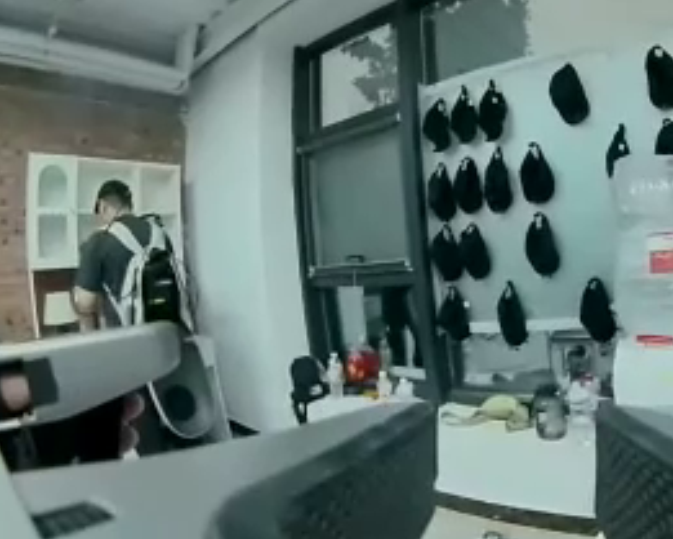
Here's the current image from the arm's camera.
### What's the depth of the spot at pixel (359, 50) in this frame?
Somewhere near 2.24 meters.

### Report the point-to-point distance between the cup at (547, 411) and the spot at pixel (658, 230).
Just about 0.89 meters.

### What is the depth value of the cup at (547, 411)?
1.29 meters from the camera.

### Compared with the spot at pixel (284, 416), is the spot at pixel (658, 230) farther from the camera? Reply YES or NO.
NO.

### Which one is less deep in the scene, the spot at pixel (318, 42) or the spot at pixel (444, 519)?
Pretty sure it's the spot at pixel (444, 519).

